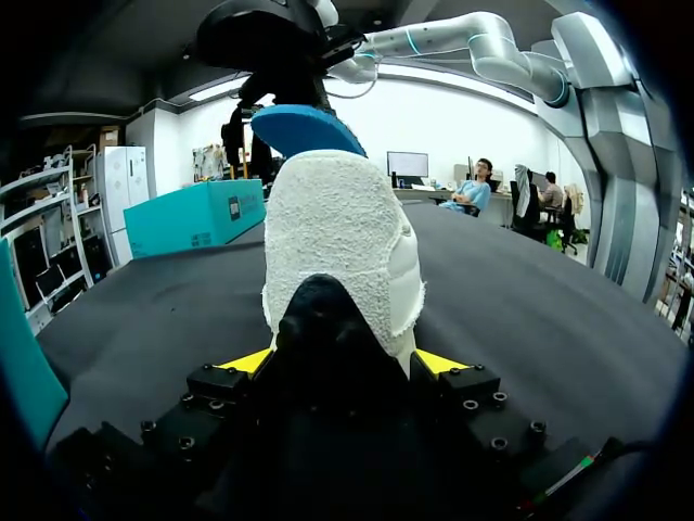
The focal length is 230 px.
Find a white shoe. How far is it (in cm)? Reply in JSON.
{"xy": [336, 221], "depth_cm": 7.8}
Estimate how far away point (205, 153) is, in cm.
275.5
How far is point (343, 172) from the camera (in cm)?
7.8
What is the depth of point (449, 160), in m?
2.960
